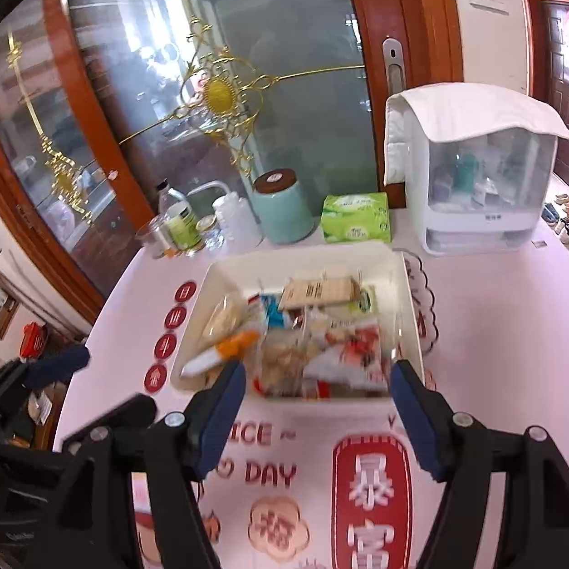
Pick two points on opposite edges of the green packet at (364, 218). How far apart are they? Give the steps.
Actual span: about 12.7 cm
Edge pixels: (320, 221), (389, 217)
Span in pixels = sqrt((389 - 320)^2 + (221 - 217)^2) = 69 px
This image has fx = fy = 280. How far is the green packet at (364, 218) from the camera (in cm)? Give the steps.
Depth = focal length * actual span / span in pixels = 280 * 12.7 / 69 = 51.5 cm
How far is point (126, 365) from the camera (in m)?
0.445
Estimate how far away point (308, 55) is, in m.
0.373
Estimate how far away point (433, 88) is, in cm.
28.1
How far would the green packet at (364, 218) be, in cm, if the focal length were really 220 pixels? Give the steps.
Depth = focal length * actual span / span in pixels = 220 * 12.7 / 69 = 40.5 cm
